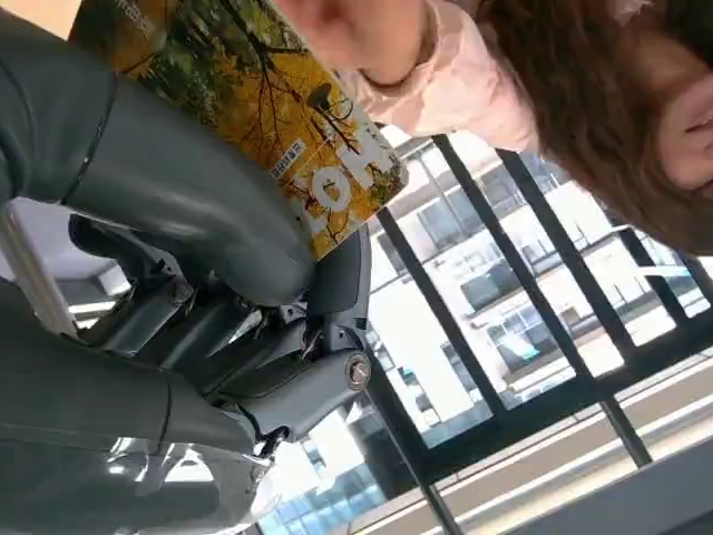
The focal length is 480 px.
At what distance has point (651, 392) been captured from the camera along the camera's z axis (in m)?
3.51

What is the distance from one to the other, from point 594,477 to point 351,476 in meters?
1.66

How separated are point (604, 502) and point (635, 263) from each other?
154.4 centimetres

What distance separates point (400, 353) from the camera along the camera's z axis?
347.7 cm

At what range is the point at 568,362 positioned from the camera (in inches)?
130.32

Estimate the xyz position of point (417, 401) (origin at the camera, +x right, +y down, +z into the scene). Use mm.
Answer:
(420, 945, 3419)

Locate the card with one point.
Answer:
(269, 90)

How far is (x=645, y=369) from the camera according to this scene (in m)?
3.22

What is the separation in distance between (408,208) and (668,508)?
7.715 ft

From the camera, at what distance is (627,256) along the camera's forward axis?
337.8 centimetres

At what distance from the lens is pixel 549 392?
3263 mm

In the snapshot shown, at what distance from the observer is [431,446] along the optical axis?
3341 millimetres

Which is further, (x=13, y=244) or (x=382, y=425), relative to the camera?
(x=382, y=425)

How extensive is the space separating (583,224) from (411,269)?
3.959 feet

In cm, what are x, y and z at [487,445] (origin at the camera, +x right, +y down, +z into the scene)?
(86.8, 119.0, 327.3)

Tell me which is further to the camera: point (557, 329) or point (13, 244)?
point (557, 329)

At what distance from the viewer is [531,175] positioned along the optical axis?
3507mm
